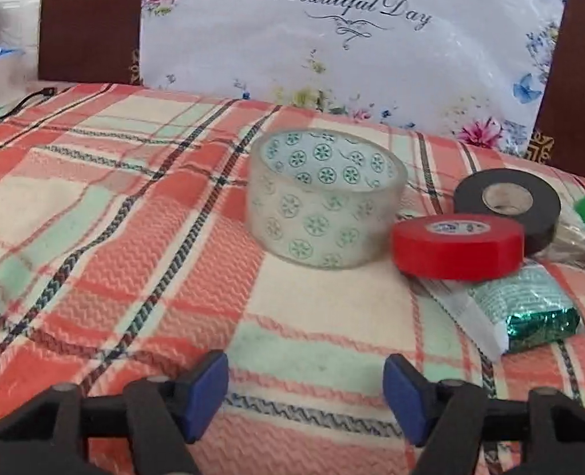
Prompt: As seen in the photo, which lies farther from the camera: the green foil packet seen at (527, 310) or the black tape roll seen at (510, 207)?
Response: My answer is the black tape roll.

Prompt: Say which is nearer to the lens: the plaid cloth seen at (29, 250) or pixel (295, 450).
Response: Pixel (295, 450) is the nearer one.

Prompt: Which is at less depth: pixel (139, 216) or the red tape roll seen at (458, 245)?
Response: The red tape roll seen at (458, 245).

Prompt: how far apart the green foil packet seen at (527, 310) and pixel (320, 393)
Response: It comes to 10.2 centimeters.

Prompt: At what distance from the camera does pixel (509, 325) appear?
Response: Somewhere near 16.7 centimeters.

Prompt: What depth does the camera see pixel (117, 364) at?
Response: Pixel (117, 364) sits about 14.2 centimeters away.

Prompt: So how far is pixel (117, 364) from pixel (509, 325)?
Response: Approximately 16.1 centimeters.

Prompt: Could you work out the distance between the black tape roll seen at (510, 207) and the plaid cloth seen at (29, 250)?
Response: ~27.6 centimeters

